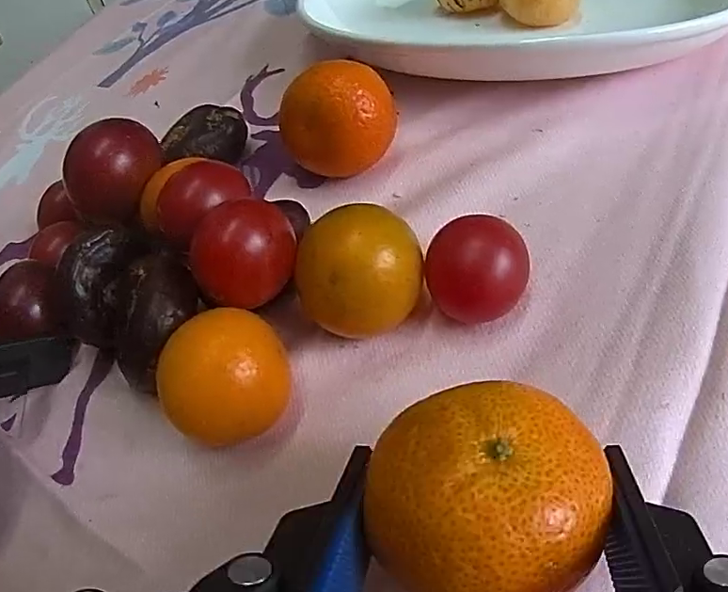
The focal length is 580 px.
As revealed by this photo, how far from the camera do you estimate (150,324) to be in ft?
0.54

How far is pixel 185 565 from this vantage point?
0.446 feet

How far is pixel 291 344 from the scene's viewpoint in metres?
0.18

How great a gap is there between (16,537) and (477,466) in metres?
0.16

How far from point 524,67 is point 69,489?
0.22 meters

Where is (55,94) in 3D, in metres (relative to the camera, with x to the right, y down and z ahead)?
(-0.266, -0.164, 0.415)

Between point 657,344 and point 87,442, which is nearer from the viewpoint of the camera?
point 657,344

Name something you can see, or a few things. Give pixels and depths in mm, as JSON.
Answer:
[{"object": "mandarin", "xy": [489, 500], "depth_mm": 86}]

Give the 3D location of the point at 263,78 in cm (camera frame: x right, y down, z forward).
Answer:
(-6.0, -11.9, 30.5)

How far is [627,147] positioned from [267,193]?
0.467ft

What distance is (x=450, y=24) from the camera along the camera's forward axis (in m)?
0.28

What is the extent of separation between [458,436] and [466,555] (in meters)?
0.02

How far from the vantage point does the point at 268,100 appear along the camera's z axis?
0.28 metres

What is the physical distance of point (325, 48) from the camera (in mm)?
311

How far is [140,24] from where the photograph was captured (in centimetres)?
47.0

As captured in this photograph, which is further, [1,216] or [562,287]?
[1,216]

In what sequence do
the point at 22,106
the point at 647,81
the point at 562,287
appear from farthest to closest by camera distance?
1. the point at 22,106
2. the point at 647,81
3. the point at 562,287

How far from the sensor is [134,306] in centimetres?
16.7
